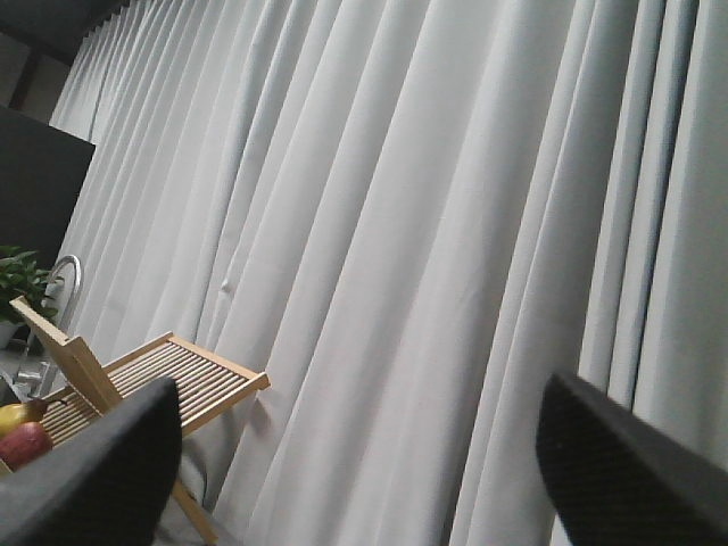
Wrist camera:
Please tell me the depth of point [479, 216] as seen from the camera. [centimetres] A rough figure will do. Around 75 cm.
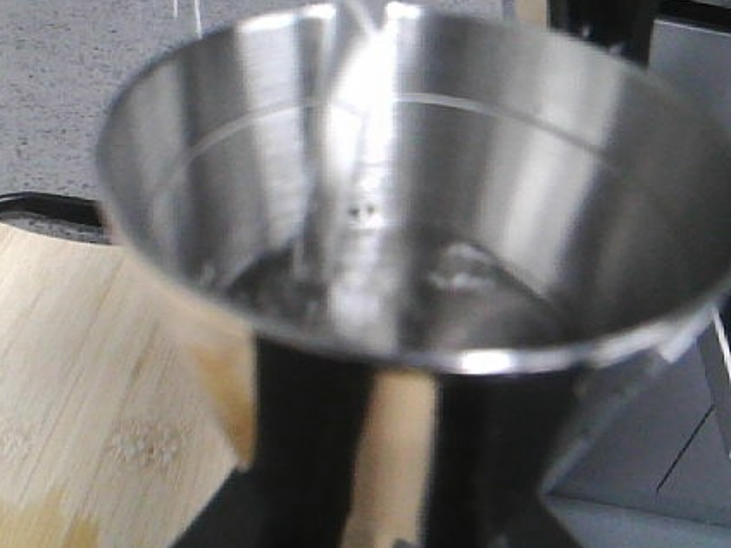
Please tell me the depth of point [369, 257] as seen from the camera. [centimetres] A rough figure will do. Around 12 cm.
